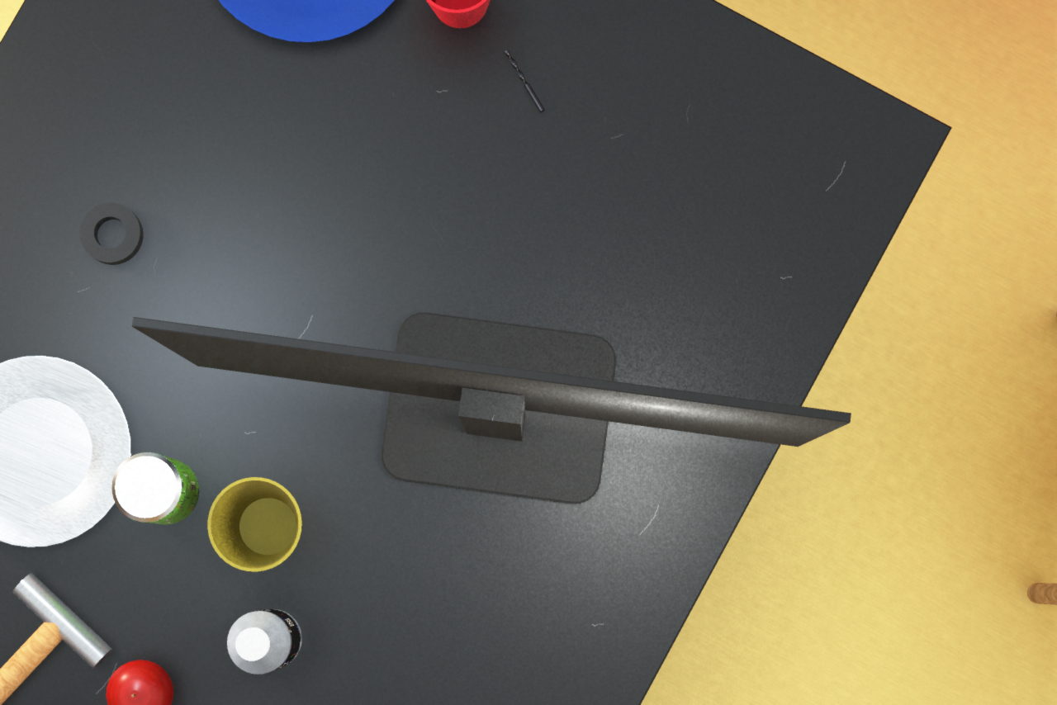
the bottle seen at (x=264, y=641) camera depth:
6.8 ft.
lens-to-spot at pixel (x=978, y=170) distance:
10.2 ft.
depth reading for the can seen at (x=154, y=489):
7.0 ft.
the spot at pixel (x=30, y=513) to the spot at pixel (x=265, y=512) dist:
0.8 ft.
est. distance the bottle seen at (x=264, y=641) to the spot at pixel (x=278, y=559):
0.3 ft.
